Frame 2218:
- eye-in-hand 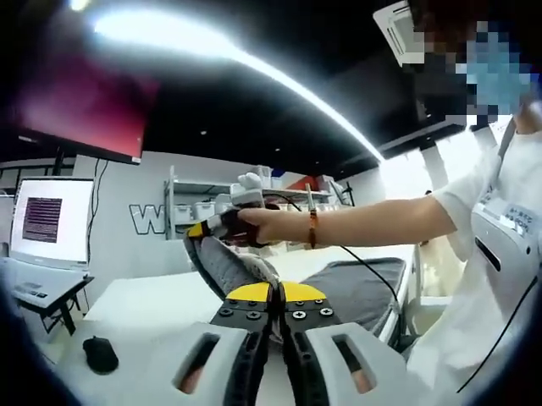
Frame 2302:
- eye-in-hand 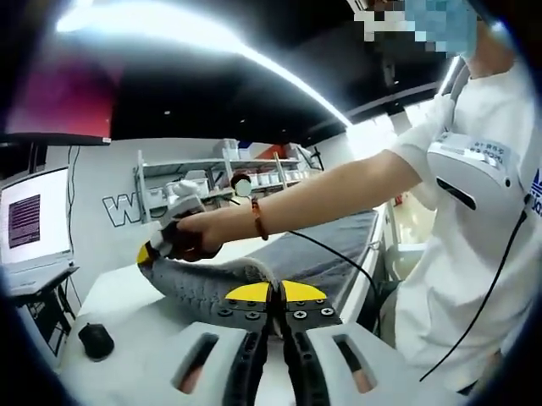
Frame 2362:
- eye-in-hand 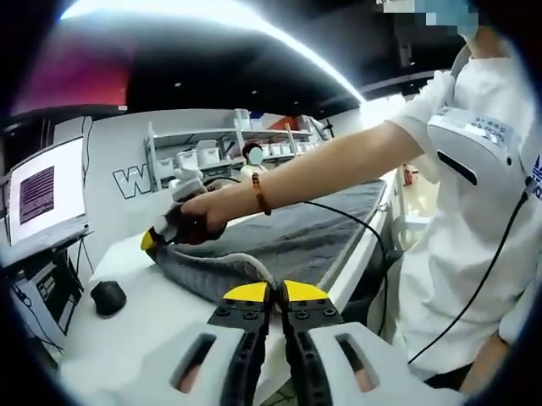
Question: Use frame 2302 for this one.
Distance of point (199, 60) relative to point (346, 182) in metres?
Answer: The Euclidean distance from point (346, 182) to point (199, 60) measures 2.45 meters.

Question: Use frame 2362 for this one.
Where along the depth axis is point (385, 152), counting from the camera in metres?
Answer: Along the camera's viewing axis, point (385, 152) is 0.22 meters out.

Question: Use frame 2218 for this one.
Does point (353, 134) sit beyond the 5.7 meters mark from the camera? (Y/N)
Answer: N

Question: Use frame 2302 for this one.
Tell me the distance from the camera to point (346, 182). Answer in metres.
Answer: The estimated depth of point (346, 182) from the camera is 0.23 meters.

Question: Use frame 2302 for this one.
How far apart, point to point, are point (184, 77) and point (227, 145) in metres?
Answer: The straight-line distance between point (184, 77) and point (227, 145) is 1.51 meters.

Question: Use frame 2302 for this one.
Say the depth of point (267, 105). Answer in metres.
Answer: From where the picture was taken, point (267, 105) is about 3.21 meters away.

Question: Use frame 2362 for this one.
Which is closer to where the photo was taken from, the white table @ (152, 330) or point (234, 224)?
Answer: Out of the white table @ (152, 330) and point (234, 224), closest to the camera is the white table @ (152, 330).

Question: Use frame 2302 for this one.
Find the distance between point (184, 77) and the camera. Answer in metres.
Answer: Point (184, 77) is at a depth of 1.75 meters.

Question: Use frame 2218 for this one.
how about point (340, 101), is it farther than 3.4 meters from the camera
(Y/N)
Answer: N

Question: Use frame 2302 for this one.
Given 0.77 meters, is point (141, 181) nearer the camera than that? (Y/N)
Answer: N

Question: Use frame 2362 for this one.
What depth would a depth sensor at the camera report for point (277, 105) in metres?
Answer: The range from the camera to point (277, 105) is 4.11 meters.

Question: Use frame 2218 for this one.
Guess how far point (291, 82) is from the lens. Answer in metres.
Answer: By my estimate, point (291, 82) is 1.75 meters from the camera.

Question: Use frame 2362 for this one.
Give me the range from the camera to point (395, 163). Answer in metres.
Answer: The estimated depth of point (395, 163) from the camera is 0.23 meters.

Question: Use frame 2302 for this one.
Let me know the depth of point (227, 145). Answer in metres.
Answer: The depth of point (227, 145) is 3.07 meters.

